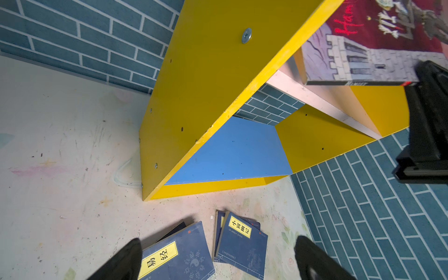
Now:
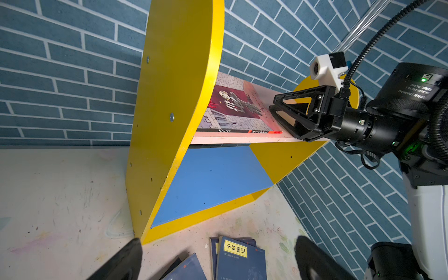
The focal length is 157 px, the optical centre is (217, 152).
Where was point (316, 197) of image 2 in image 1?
[328, 197]
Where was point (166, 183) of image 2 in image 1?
[206, 135]
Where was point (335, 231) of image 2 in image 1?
[339, 235]
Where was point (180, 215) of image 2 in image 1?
[196, 179]
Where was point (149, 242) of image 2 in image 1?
[157, 199]
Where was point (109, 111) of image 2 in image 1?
[133, 43]
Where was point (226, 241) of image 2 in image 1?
[232, 217]
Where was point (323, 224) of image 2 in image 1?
[328, 225]
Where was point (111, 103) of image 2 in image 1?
[137, 33]
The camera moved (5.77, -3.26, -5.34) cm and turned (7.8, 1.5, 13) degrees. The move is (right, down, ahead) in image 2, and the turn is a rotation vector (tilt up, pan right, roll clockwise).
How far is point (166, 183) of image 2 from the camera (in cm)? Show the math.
In image 1: (206, 135)
Lens distortion: small
Corrected for the turn = (206, 135) rotated by (-7.8, -1.5, -13) degrees = (201, 160)
Shift in x = 201 − 166 = 35 px
Pixels from centre = 201 − 217 = -16 px
Depth = (focal length × move right − pixels from centre × move ahead) / shift = (157 × 5.77 − (-16) × (-5.34)) / 35 = (905.89 − 85.44) / 35 = 820.45 / 35 = 23.4 cm
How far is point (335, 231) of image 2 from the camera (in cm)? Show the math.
In image 1: (339, 235)
Lens distortion: small, but non-square pixels can throw off triangulation
Depth ≈ 74.5 cm
